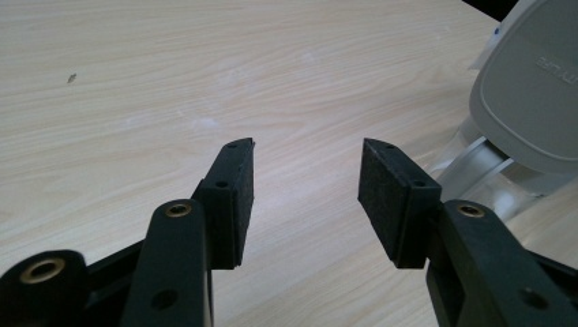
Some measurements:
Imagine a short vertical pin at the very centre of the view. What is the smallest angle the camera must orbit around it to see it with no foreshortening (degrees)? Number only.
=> 51
